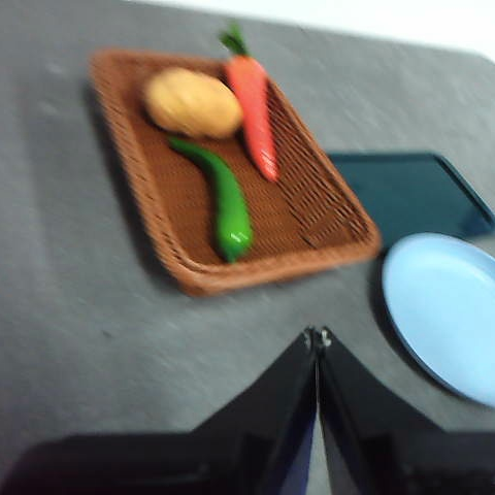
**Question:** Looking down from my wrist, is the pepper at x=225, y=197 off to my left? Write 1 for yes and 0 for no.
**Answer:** 1

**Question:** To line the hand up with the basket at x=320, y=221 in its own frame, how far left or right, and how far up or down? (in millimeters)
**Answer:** 3 mm right and 62 mm down

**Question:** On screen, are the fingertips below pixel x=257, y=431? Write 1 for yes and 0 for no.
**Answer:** 0

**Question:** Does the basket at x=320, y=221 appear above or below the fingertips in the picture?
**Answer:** above

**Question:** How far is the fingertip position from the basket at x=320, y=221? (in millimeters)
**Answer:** 323 mm

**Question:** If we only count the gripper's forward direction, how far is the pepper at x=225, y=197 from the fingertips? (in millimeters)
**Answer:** 283 mm

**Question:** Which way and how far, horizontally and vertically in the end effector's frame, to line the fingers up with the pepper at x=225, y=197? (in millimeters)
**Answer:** 80 mm left and 30 mm down

